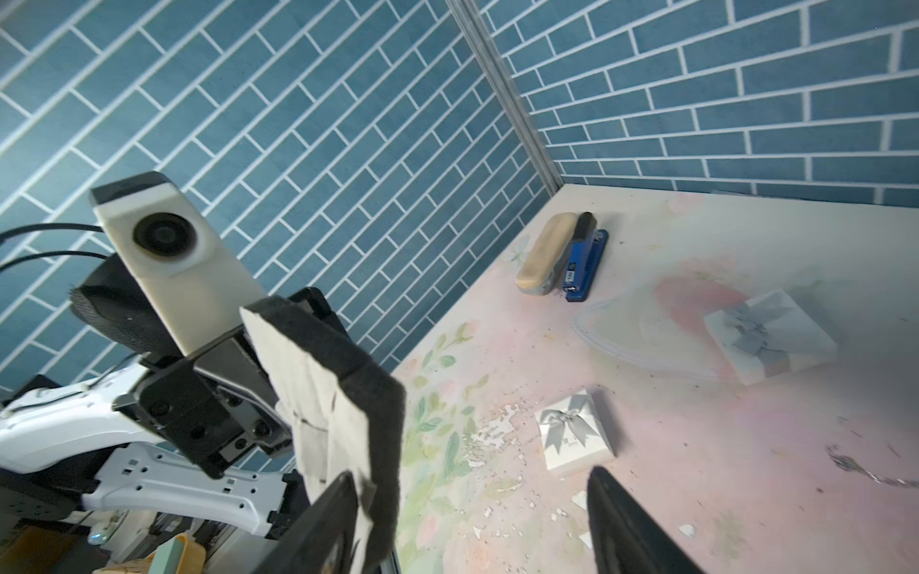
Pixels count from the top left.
Along the approach vector, what's the offset from the TCP to the bow @ <553, 417>?
[1] 151 mm
[2] 234 mm
2
In this picture, the bow @ <553, 417> is left of the gripper or right?
[1] left
[2] right
2
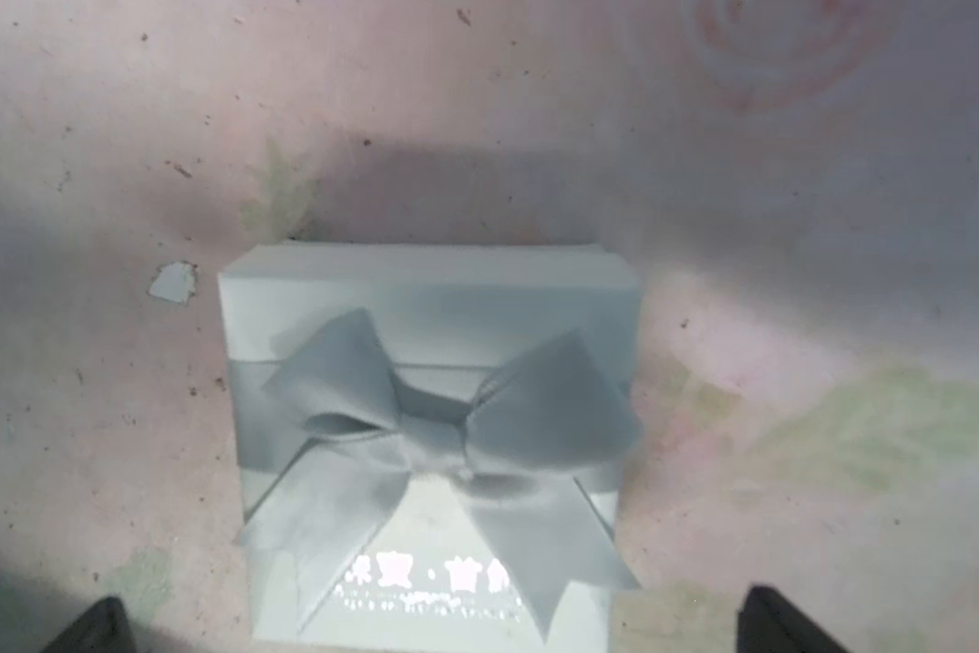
Along the approach vector, what's the offset from the TCP to the ribboned gift box @ <366, 332>?
[1] 10 mm
[2] 33 mm
[3] 18 mm
2
In this picture, the ribboned gift box @ <366, 332> is left of the gripper or right?
[1] left
[2] right
1
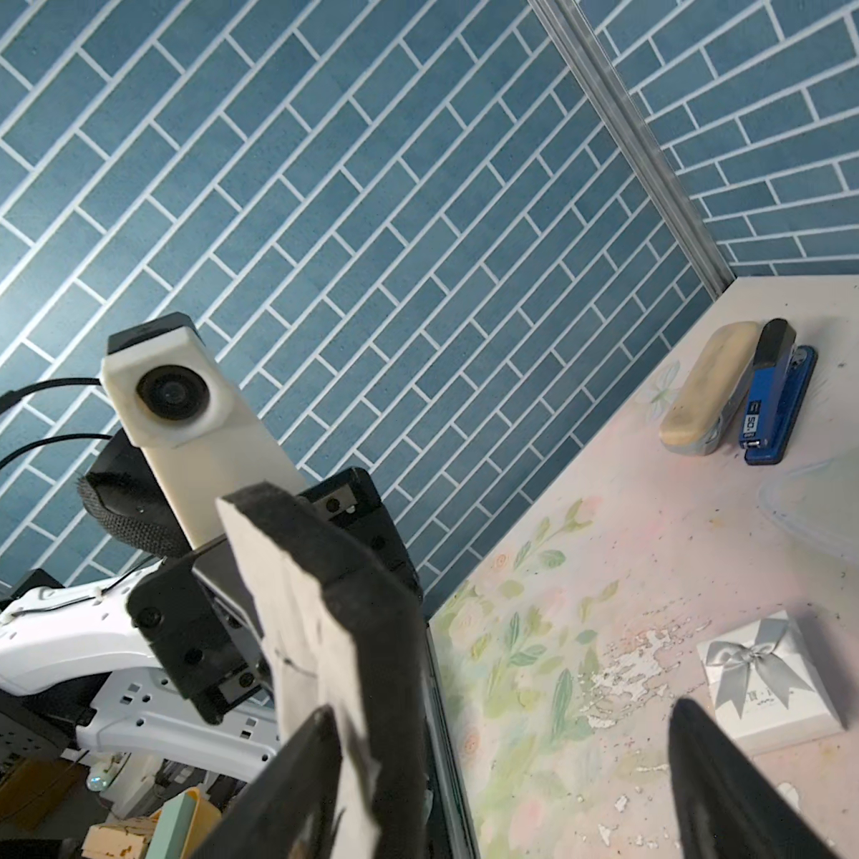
Along the approach vector, what's the offset from the TCP to the bow @ <726, 654>?
[1] 199 mm
[2] 435 mm
1
In this picture, the box @ <769, 699> is left of the gripper or right?
[1] right
[2] left
1
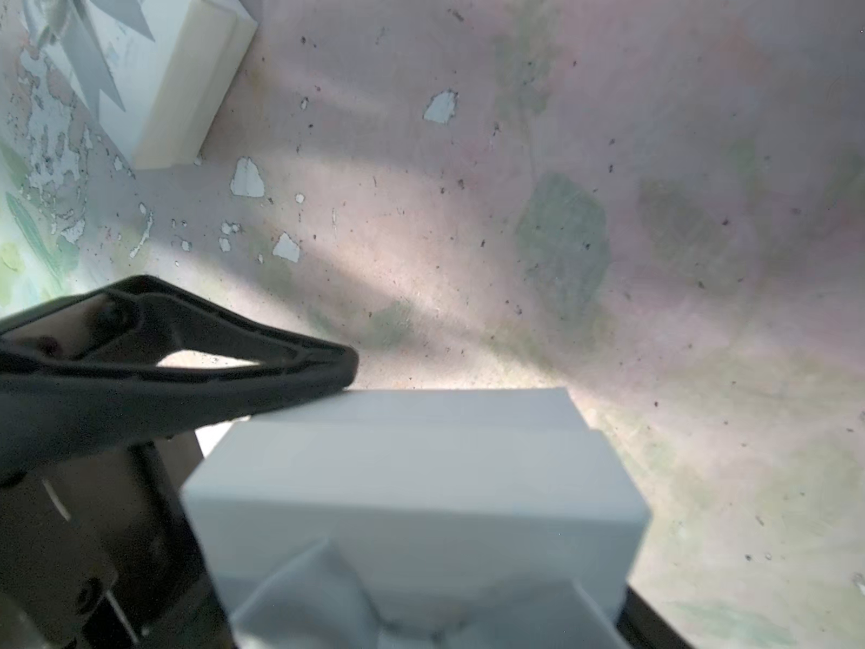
Along the approach vector, what's the offset from the TCP to the box @ <173, 73>?
[1] 218 mm
[2] 100 mm
2
In this picture, the box @ <173, 73> is left of the gripper or right?
[1] right
[2] left
2
